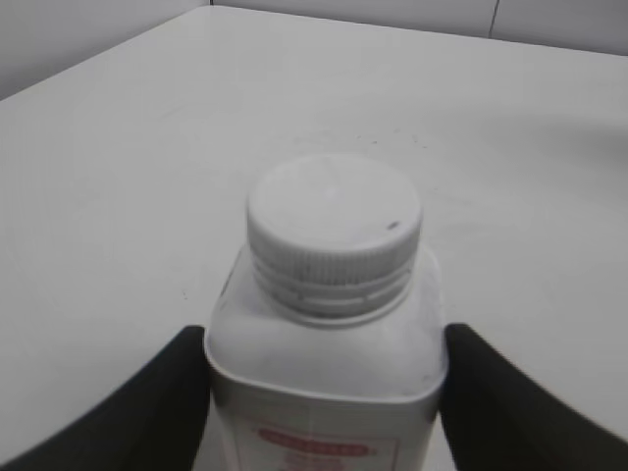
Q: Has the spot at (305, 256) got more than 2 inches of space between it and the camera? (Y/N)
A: Y
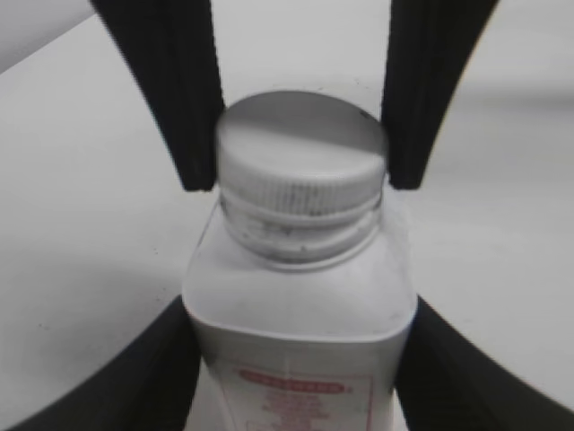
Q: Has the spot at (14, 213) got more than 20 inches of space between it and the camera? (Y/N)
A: N
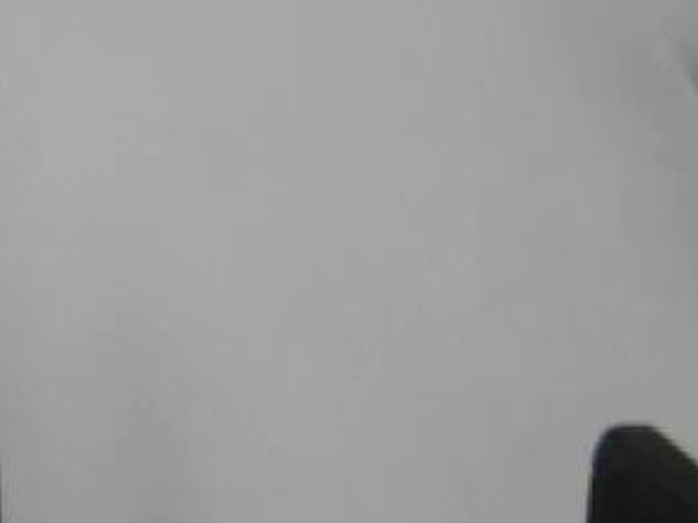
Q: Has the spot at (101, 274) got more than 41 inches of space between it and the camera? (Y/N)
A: N
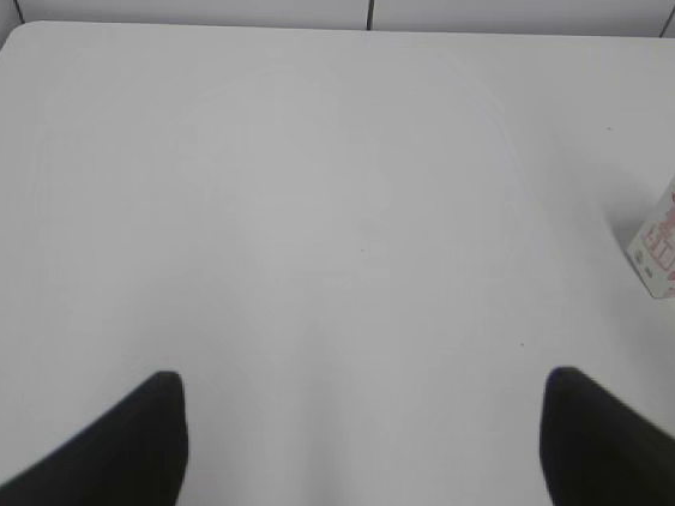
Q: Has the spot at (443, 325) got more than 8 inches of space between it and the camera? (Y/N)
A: Y
